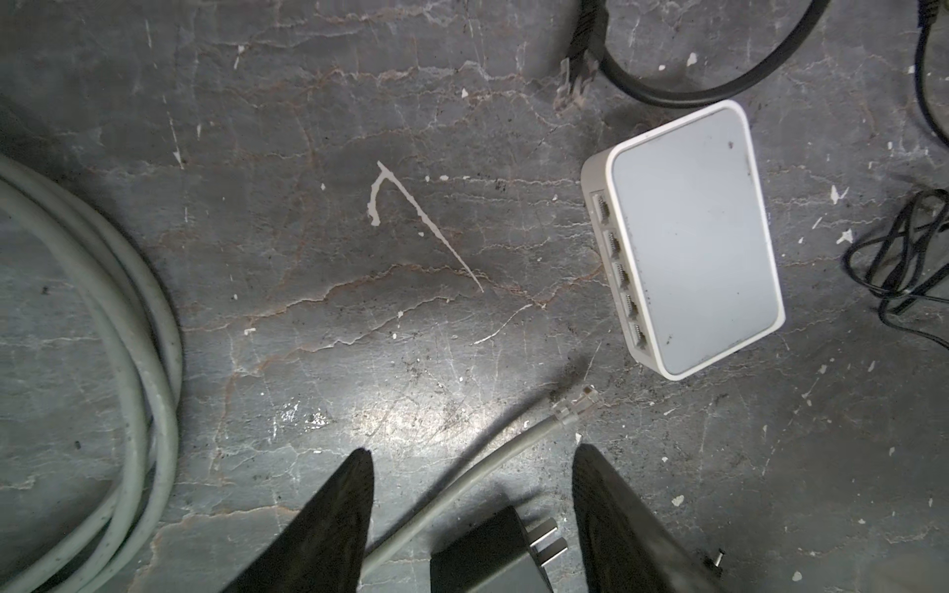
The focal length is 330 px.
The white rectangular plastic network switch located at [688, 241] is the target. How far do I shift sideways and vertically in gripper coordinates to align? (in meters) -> 0.096 meters right, 0.037 meters up
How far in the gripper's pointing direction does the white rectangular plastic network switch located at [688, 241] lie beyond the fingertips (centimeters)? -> 7.5 centimeters
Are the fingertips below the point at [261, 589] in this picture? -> no
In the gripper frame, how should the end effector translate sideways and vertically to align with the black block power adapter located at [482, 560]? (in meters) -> 0.006 meters right, 0.091 meters down
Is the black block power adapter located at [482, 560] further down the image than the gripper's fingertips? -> yes
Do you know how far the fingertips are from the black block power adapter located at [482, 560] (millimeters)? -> 94 millimeters
